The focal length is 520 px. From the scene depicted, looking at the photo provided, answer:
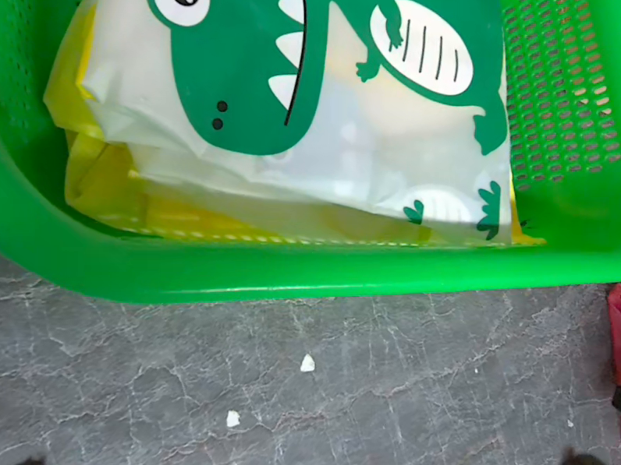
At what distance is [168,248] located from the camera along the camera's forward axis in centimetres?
16.7

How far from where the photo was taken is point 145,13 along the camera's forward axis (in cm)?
18.9

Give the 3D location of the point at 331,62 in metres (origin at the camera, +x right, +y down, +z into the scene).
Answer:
(0.009, -0.073, 0.235)

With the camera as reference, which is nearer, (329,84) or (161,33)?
(161,33)

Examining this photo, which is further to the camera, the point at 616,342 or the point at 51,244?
the point at 616,342

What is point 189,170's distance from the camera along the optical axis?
214 millimetres

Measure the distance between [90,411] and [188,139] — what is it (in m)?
0.12

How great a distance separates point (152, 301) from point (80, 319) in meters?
0.09

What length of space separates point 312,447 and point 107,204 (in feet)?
0.52

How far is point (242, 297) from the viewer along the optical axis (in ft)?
0.58

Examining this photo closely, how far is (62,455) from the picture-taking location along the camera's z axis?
0.23 meters

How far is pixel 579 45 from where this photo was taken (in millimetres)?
353

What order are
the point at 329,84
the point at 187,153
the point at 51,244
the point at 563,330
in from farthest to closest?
the point at 563,330 → the point at 329,84 → the point at 187,153 → the point at 51,244

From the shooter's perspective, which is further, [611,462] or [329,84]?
[611,462]

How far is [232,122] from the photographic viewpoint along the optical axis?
0.696 feet

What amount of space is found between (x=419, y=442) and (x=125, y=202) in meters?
0.21

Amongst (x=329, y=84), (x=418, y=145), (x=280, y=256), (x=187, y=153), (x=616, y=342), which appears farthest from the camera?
(x=616, y=342)

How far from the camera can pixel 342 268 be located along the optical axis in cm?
19.6

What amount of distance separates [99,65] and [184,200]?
0.206 feet

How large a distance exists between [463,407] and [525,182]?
0.15m

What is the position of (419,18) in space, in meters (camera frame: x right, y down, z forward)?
(0.056, -0.104, 0.265)

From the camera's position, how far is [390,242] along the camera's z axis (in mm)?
252

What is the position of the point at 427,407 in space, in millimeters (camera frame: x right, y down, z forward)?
(70, 98, 328)
